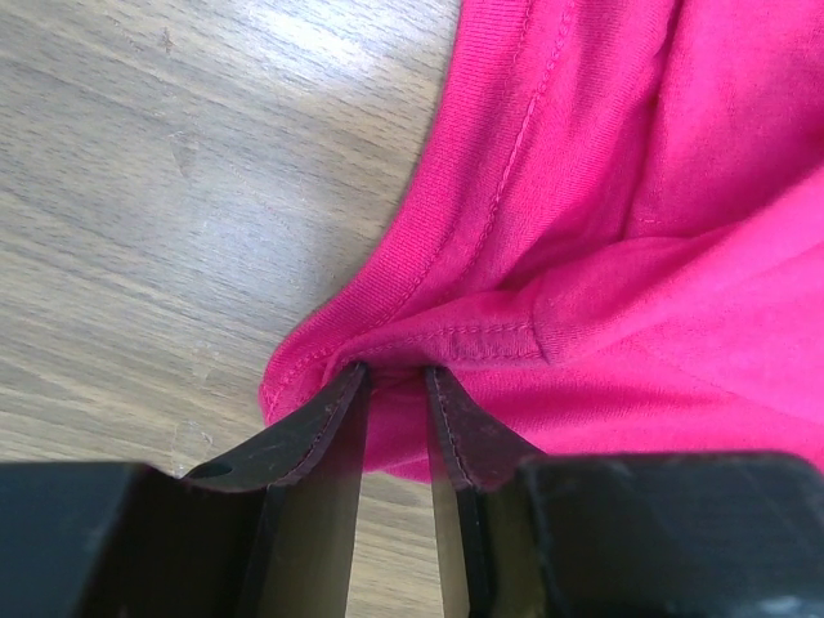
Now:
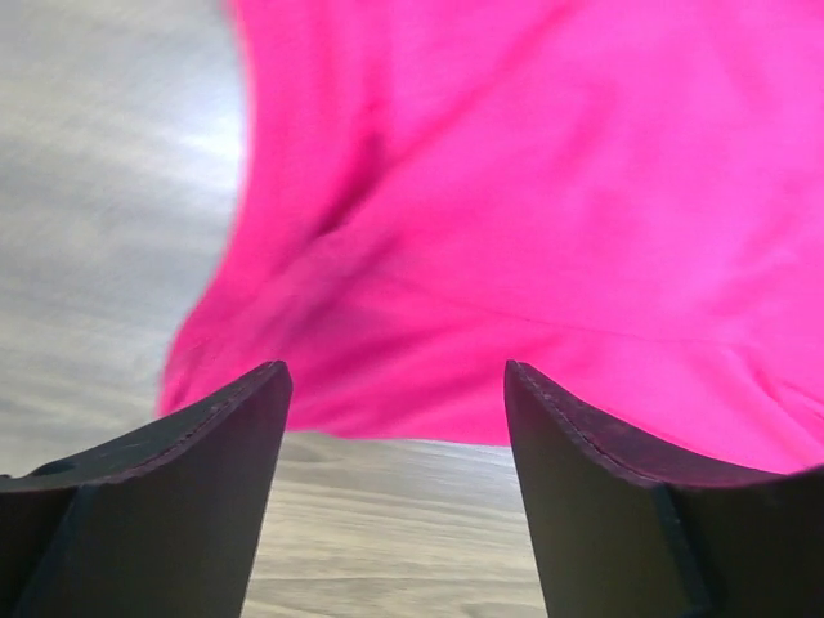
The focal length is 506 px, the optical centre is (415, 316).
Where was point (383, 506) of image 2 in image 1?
hidden
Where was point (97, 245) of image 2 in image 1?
[166, 185]
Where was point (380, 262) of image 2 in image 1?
[562, 275]
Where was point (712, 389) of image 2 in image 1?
out of view
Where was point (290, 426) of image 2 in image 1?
[388, 464]
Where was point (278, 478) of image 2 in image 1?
[358, 516]
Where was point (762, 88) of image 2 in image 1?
out of view
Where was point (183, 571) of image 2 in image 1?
on the gripper
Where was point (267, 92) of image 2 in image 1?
out of view
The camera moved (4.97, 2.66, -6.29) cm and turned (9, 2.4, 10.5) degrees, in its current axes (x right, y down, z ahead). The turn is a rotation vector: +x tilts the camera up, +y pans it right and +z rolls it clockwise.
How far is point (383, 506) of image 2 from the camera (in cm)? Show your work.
Same point in image 1: hidden, so can't triangulate
Estimated depth ~ 23.3 cm
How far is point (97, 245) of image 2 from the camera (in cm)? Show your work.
Same point in image 1: (166, 185)
Lens distortion: small
Corrected for the turn = (166, 185) rotated by (-9, -2.4, -10.5) degrees = (132, 314)
Disparity in y = 314 - 245 = 69 px
Pixels from centre = 314 - 316 = -2 px
Depth = (focal length * move down - pixels from centre * move ahead) / disparity = (506 * 2.66 - (-2) * (-6.29)) / 69 = (1345.96 - 12.58) / 69 = 1333.38 / 69 = 19.3 cm
